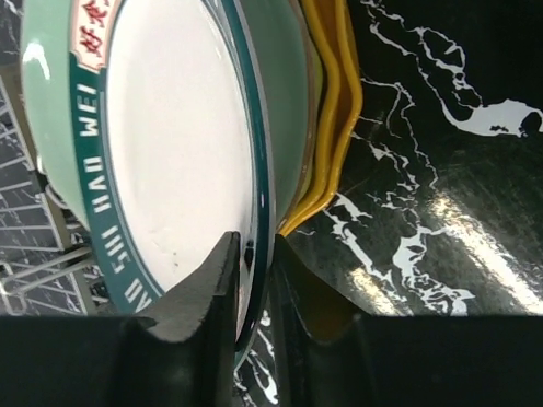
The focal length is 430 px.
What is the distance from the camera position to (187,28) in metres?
0.177

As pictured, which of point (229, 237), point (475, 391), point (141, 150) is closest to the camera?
point (475, 391)

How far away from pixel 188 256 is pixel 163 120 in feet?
0.229

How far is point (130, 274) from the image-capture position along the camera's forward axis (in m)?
0.242

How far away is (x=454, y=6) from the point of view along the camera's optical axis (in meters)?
0.173

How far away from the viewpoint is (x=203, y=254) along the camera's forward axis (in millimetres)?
209

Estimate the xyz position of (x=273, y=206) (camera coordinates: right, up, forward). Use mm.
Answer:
(0, -1, 120)

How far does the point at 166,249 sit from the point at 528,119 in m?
0.180

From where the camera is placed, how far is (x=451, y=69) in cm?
18.2

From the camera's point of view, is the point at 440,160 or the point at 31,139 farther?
the point at 31,139

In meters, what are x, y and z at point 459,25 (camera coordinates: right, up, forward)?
(0.077, 0.073, 0.174)

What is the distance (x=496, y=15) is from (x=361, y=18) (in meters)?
0.057

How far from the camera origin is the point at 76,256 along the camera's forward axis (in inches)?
13.26

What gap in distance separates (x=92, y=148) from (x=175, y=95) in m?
0.080

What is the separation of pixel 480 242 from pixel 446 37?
0.093 m

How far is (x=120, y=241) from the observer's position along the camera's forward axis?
9.81 inches

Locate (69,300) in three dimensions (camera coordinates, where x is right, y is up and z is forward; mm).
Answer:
(-266, -127, 559)

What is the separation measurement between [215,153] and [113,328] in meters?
0.157

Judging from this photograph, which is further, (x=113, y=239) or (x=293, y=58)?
(x=113, y=239)

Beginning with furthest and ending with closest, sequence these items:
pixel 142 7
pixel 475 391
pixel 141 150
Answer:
1. pixel 141 150
2. pixel 142 7
3. pixel 475 391

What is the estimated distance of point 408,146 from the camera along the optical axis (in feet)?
0.674

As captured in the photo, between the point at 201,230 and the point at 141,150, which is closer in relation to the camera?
the point at 201,230

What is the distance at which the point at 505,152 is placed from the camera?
18.0 cm
